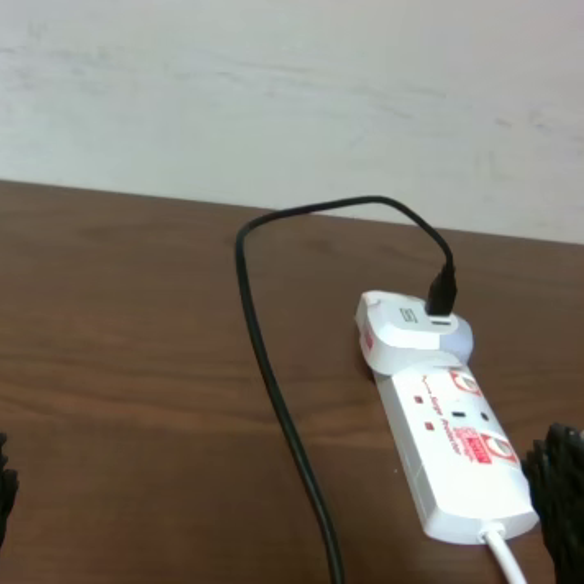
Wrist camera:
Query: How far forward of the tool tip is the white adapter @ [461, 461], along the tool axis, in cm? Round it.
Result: Approx. 16 centimeters
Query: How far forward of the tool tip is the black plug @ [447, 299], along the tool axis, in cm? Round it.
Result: Approx. 27 centimeters
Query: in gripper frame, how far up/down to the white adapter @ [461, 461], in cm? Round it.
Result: 14 centimeters down
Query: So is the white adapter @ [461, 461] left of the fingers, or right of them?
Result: Right
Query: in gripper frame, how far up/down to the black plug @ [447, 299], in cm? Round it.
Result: 9 centimeters down
